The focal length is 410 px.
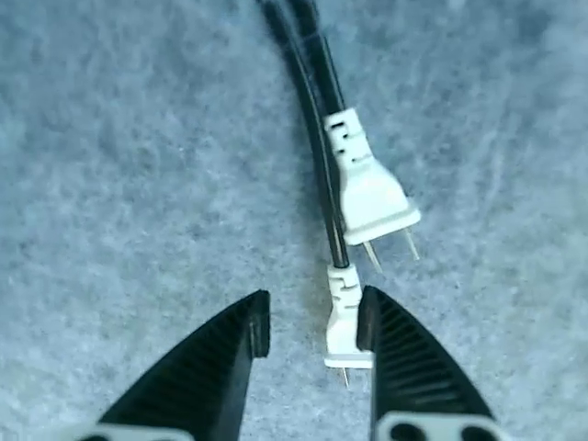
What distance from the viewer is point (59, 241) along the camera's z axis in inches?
5.66

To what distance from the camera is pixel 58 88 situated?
12.1 centimetres

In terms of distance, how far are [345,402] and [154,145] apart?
5.02 inches

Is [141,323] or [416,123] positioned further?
[141,323]

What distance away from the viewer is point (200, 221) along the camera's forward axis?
0.456ft

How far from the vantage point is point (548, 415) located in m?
0.176

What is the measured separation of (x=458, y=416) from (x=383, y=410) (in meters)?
0.014

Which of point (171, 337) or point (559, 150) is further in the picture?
point (171, 337)

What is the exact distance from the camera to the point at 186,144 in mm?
127

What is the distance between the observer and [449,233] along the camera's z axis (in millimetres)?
139

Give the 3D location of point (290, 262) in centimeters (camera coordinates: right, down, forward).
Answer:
(-0.5, 1.4, 14.5)

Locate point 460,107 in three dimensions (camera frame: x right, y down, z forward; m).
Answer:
(0.045, -0.033, 0.121)

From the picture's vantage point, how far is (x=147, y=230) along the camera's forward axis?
0.462 ft

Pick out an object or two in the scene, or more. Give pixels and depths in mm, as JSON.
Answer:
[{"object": "small plug", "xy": [346, 324], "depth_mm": 148}, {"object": "larger plug", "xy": [373, 194], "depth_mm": 124}]

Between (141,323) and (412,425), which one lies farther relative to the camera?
(141,323)

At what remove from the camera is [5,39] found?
11.5cm

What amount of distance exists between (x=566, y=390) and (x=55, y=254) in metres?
0.204

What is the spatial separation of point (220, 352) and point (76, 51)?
0.302ft
